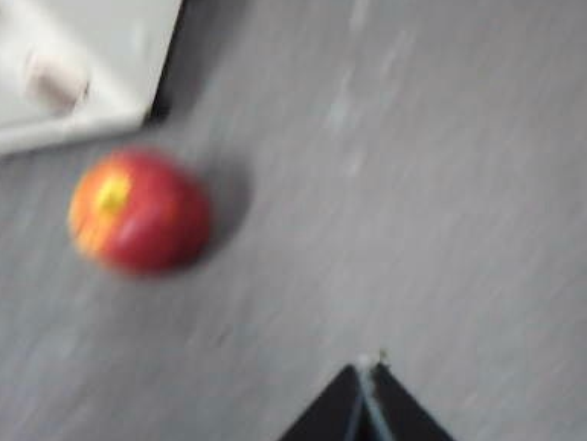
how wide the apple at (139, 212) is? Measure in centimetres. 8.0
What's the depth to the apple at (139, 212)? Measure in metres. 0.375
